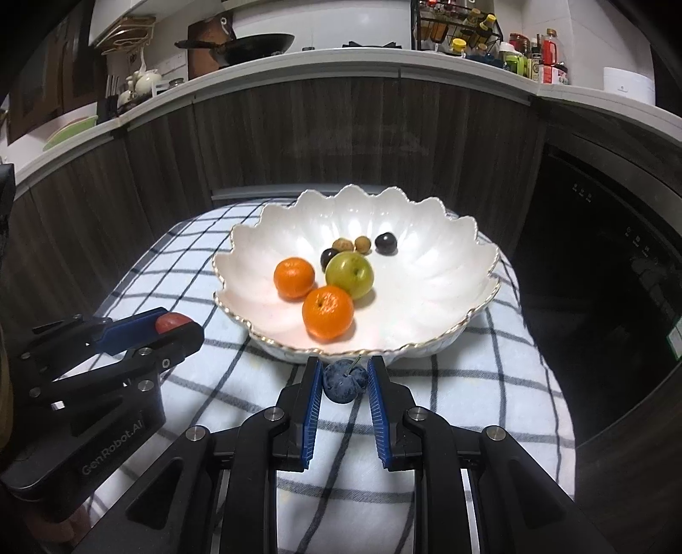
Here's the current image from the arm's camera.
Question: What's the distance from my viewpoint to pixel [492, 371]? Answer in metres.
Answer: 0.197 m

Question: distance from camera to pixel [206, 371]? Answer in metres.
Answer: 0.215 m

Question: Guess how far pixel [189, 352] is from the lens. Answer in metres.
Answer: 0.124 m

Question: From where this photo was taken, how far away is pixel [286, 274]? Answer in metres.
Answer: 0.259 m

